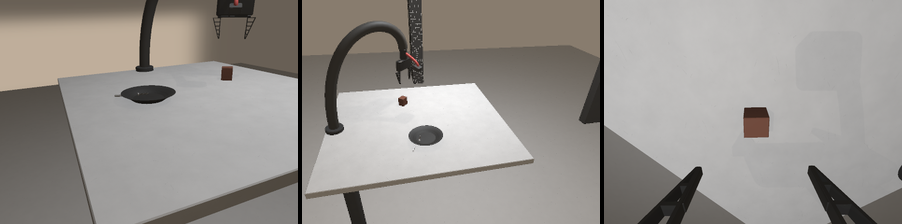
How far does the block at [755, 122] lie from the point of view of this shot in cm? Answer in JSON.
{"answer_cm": 21.8}
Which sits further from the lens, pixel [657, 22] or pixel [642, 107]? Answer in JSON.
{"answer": "pixel [642, 107]"}
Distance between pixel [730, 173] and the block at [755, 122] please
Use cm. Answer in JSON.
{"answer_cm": 17.7}
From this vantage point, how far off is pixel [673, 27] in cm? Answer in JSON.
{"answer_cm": 21.0}
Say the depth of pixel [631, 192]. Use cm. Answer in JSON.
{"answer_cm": 158.1}
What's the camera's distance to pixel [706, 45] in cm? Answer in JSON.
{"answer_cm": 22.0}
